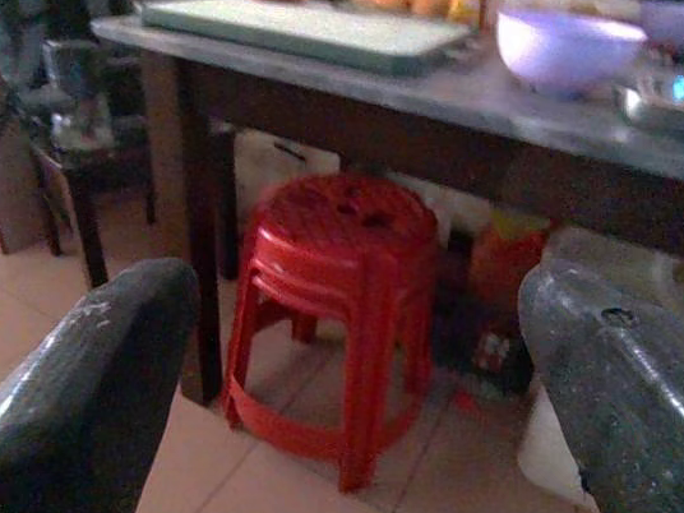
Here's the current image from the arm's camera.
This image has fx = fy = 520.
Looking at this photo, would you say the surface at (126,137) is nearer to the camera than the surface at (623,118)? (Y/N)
N.

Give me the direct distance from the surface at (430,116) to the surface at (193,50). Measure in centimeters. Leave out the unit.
29.6

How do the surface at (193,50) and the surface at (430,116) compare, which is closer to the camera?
surface at (430,116)

